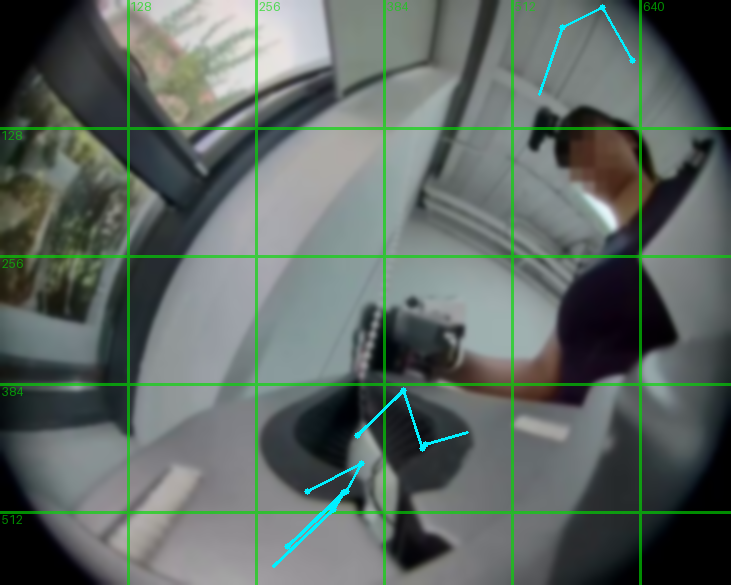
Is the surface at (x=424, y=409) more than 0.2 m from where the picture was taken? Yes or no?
No
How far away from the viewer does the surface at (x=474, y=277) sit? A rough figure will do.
1.8 m
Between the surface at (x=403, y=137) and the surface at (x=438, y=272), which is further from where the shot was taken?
The surface at (x=438, y=272)
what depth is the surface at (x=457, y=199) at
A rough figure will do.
1.5 m
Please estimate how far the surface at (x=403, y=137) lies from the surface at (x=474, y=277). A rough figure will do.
2.0 m
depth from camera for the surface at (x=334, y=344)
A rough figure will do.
1.0 m
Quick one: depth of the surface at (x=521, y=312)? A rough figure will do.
1.7 m
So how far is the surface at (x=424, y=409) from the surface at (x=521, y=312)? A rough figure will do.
2.6 m
